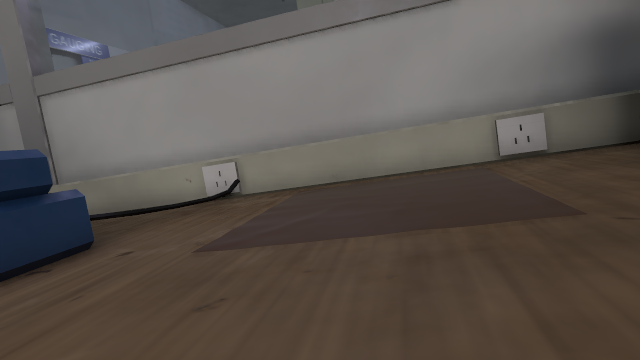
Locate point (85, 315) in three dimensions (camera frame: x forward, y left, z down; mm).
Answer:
(184, 115, 66)

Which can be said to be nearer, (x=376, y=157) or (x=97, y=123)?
(x=376, y=157)

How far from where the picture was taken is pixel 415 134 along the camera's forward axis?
0.554 metres

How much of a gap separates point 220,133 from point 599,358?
64.9cm

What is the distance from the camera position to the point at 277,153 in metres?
0.604

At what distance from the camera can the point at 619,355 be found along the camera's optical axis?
0.094 m

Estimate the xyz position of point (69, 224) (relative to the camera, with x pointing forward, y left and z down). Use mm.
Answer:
(340, 227, 40)

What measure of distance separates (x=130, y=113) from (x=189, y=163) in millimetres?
181

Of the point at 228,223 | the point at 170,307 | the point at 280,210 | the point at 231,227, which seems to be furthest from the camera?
the point at 280,210

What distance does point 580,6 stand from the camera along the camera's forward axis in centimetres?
53.4

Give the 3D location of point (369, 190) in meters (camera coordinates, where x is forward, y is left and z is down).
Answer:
(0.459, -0.061, 0.013)

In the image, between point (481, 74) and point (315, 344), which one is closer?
point (315, 344)

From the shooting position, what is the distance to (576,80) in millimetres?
547

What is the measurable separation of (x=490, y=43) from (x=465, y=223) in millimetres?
434

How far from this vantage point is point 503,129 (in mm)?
521

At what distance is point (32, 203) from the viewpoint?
312mm

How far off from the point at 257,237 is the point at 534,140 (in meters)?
0.419

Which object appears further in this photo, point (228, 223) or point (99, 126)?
point (99, 126)

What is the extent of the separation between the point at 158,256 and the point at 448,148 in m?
0.419

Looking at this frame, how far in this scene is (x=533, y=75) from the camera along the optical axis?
1.831 feet

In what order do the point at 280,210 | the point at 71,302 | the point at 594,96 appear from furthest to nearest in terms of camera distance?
the point at 594,96 → the point at 280,210 → the point at 71,302

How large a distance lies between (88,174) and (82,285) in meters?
0.605

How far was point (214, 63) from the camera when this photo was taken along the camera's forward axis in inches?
26.15
